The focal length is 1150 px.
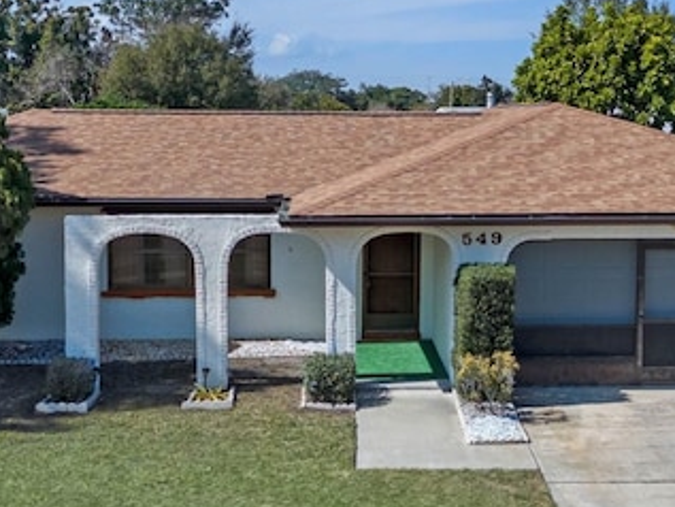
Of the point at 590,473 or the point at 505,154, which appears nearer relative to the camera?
the point at 590,473

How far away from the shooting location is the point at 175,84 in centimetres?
5173

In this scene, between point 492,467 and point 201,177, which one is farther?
point 201,177

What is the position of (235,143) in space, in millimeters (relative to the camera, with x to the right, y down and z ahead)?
(-1767, -1906, 20253)

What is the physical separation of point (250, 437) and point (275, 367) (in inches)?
147

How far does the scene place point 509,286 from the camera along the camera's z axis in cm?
1423

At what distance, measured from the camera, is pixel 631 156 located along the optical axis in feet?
54.2

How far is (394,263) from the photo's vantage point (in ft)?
62.5

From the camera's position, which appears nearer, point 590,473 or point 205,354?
point 590,473

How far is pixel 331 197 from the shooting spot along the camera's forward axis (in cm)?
1556

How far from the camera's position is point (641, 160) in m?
16.4

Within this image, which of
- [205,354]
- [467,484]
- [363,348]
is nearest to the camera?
[467,484]

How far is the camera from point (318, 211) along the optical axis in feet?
48.2

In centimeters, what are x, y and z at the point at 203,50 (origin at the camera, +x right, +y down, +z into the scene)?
(-605, -922, 5301)

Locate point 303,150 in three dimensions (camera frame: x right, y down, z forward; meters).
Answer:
(-0.58, -1.78, 19.96)

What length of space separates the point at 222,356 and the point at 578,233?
498 cm

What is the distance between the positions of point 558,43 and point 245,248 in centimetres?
1735

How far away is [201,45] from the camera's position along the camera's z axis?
52.9 meters

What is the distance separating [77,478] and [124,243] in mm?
7438

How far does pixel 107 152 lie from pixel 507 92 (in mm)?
47533

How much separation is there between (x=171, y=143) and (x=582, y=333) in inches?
324

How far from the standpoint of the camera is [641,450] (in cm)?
1273

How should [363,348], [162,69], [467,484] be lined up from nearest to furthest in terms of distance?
1. [467,484]
2. [363,348]
3. [162,69]
